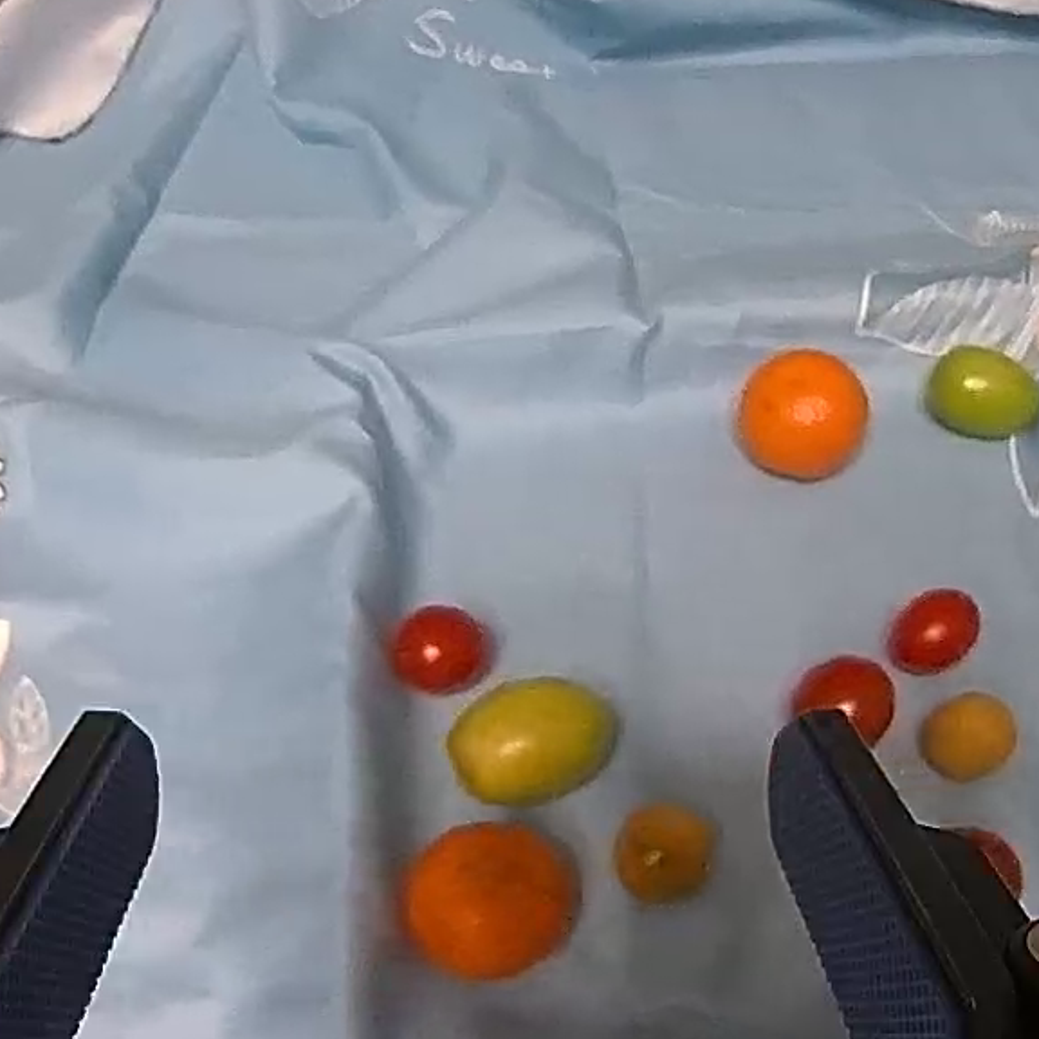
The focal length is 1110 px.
[request] Find the real distance, not the image one, between the yellow-green fruit at (524, 744) and the blue cloth at (352, 248).
[reply] Around 275 mm.
[request] What is the depth value of the blue cloth at (352, 248)?
[reply] Its depth is about 500 mm.
[request] need width of the yellow-green fruit at (524, 744)
[reply] Somewhere near 46 mm.
[request] The tomato at (442, 646) — depth?
[reply] 331 mm.
